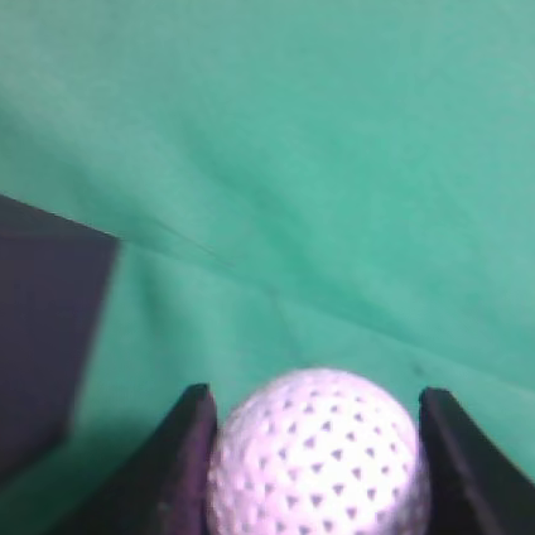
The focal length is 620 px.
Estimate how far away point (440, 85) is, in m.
0.23
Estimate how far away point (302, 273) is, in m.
0.22
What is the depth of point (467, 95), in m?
0.23
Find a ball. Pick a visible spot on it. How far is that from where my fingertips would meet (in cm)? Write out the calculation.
Where the fingertips would meet: pixel (313, 387), depth ~ 12.1 cm
Ball: pixel (318, 475), depth ~ 9.2 cm
Forward = object depth - fingertip depth = 9.2 - 12.1 = -2.9 cm
Right of the fingertips ~ 0.1 cm
Down from the fingertips ~ 0.7 cm
Distance = sqrt(forward**2 + right**2 + down**2) = sqrt((-2.9)**2 + 0.1**2 + 0.7**2) = 3.0 cm
